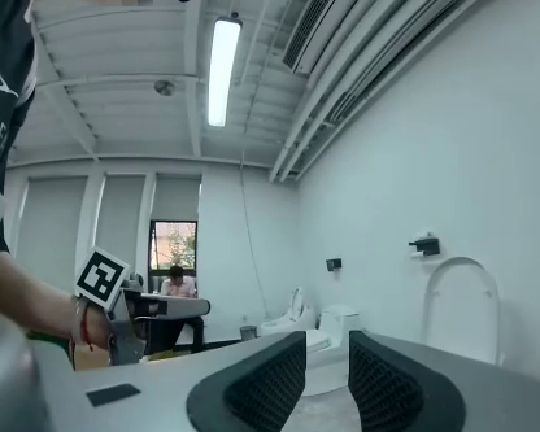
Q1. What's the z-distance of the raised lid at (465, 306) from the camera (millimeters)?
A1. I'd say 515 millimeters.

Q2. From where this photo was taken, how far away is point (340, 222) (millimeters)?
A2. Its depth is about 2004 millimeters.

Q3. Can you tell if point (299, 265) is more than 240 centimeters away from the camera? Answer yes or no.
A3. yes

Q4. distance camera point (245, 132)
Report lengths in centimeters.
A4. Roughly 272.6 centimeters.

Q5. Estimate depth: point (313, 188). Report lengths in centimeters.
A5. Maybe 277.6 centimeters.

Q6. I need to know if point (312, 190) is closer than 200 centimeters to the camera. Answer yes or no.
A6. no

